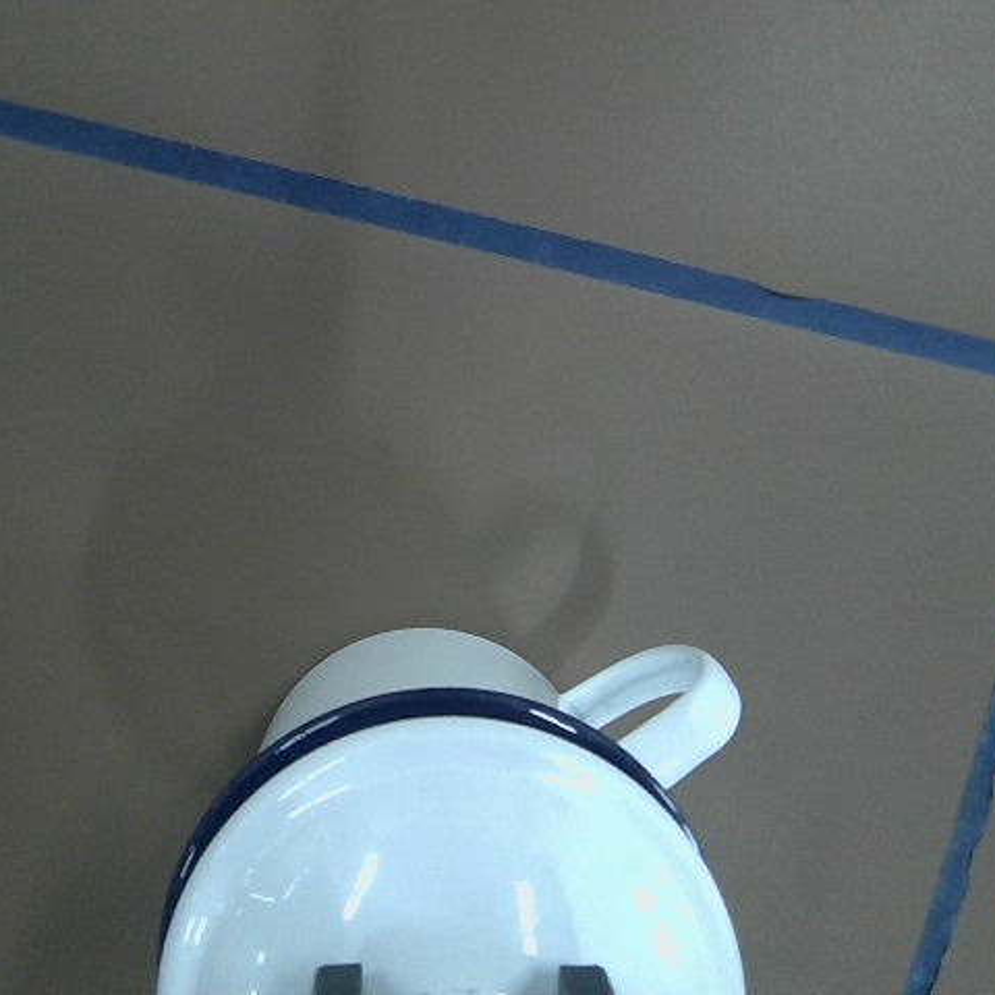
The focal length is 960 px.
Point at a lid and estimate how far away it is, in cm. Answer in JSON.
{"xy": [455, 869], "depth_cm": 16.0}
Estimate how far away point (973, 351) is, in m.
0.276
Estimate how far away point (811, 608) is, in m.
0.281
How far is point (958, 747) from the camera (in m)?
0.285
